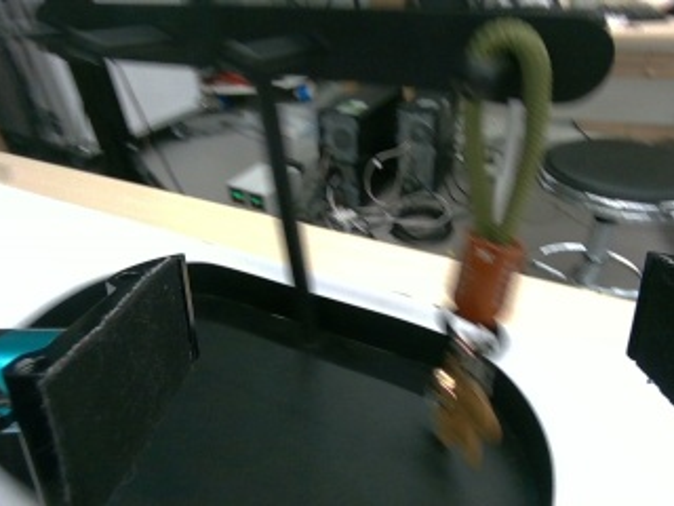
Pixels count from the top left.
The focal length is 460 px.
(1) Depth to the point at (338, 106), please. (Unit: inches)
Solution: The camera is 61.7 in from the point at (338, 106).
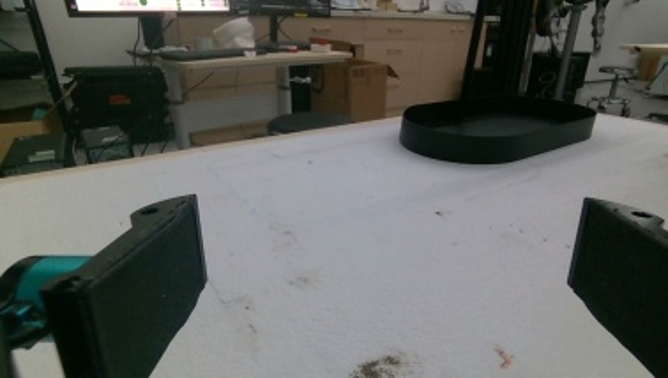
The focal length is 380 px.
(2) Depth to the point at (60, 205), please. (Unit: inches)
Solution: The camera is 12.1 in from the point at (60, 205).
